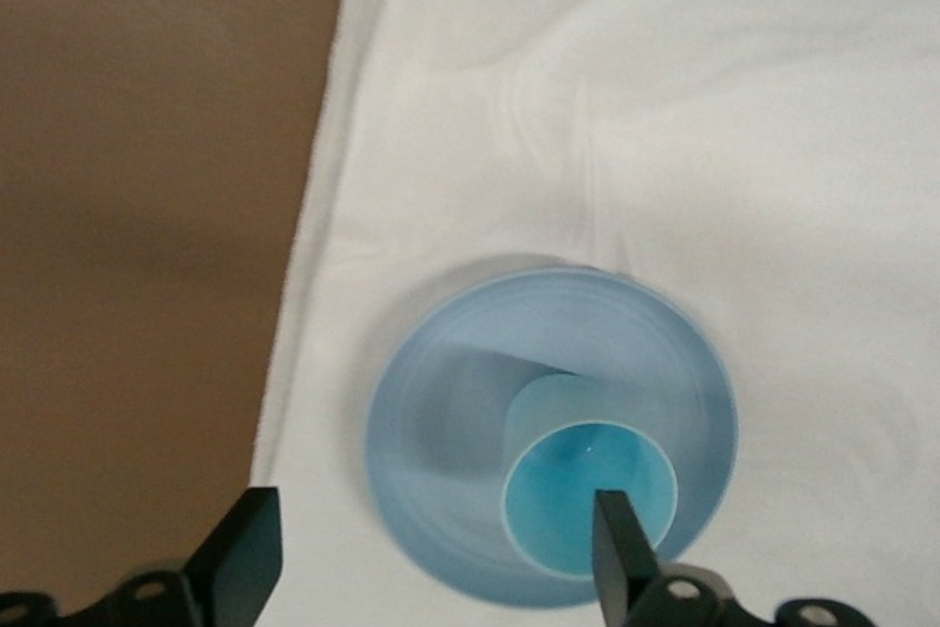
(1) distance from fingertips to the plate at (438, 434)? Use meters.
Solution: about 0.200 meters
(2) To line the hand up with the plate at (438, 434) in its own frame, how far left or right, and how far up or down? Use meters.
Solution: 0.011 meters left and 0.036 meters down
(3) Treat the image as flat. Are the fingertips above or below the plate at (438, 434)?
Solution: below
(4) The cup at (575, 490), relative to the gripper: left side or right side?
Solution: right
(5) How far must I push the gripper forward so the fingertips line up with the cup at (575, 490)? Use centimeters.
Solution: about 18.1 centimeters
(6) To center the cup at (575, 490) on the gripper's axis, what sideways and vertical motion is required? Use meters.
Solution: 0.062 meters right and 0.060 meters down
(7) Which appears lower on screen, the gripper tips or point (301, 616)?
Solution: point (301, 616)
